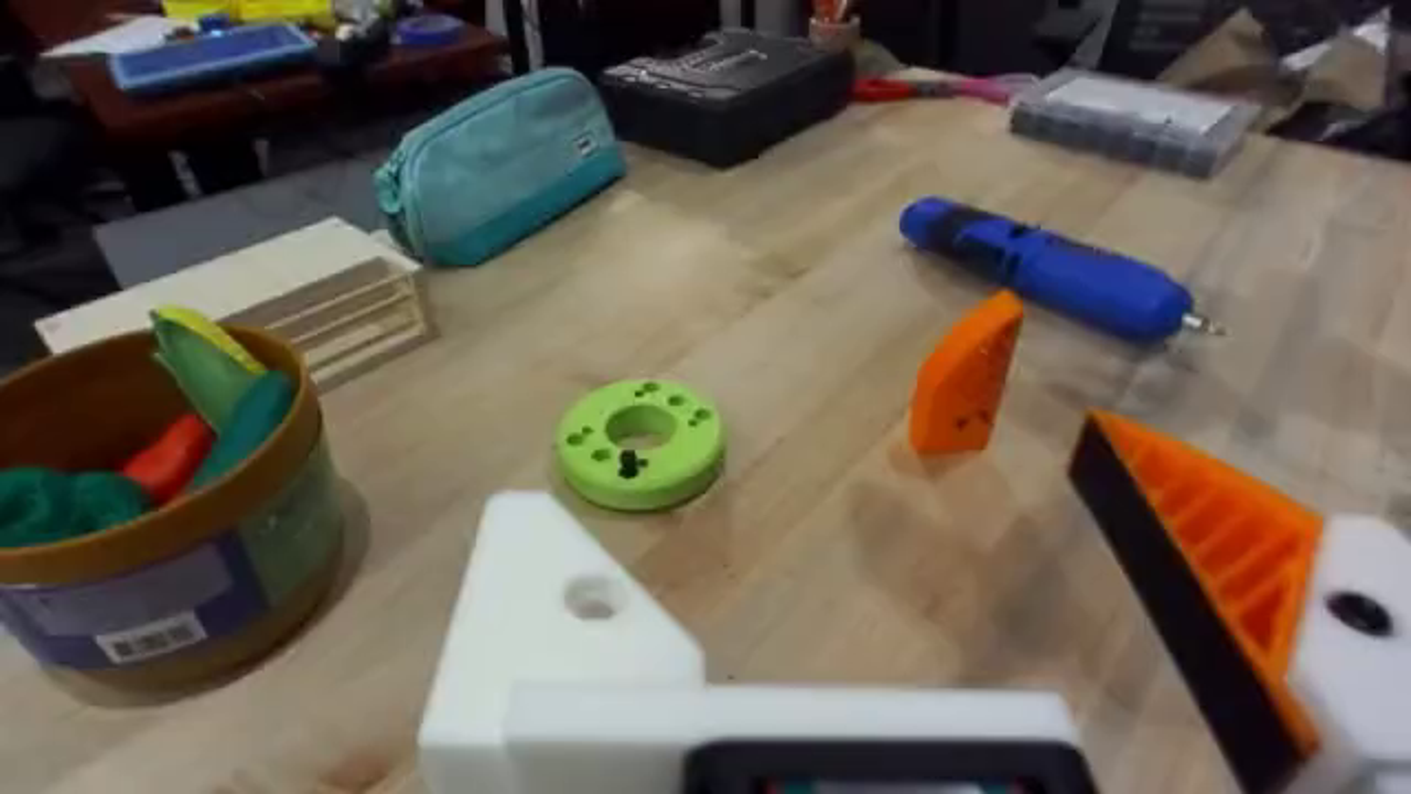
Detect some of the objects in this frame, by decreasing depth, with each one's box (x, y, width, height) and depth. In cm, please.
blue tray: [108, 22, 207, 73]; 132.9 cm
brown round container: [809, 15, 53, 36]; 92.2 cm
red scissors: [853, 77, 159, 29]; 87.9 cm
black plastic case: [600, 31, 253, 137]; 72.3 cm
teal pencil case: [375, 68, 251, 199]; 60.8 cm
wooden box: [35, 218, 399, 172]; 49.5 cm
blue electric screwdriver: [900, 196, 324, 148]; 49.2 cm
green round disc: [556, 379, 169, 133]; 43.8 cm
orange plastic part: [908, 291, 115, 163]; 40.5 cm
brown round container: [0, 326, 342, 364]; 29.2 cm

